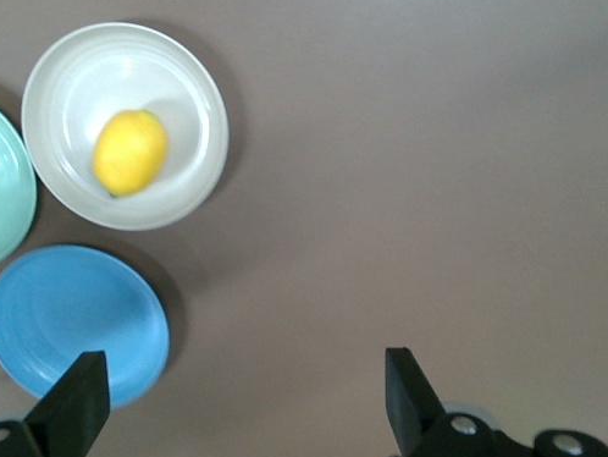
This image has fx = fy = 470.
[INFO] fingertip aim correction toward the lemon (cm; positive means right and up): [-11.5, 6.2]
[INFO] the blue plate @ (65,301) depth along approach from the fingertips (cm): 34.4
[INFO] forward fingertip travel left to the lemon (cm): 25.6
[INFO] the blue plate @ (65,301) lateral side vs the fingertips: left
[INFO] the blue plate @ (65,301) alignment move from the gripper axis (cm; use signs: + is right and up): [-22.1, -10.9]
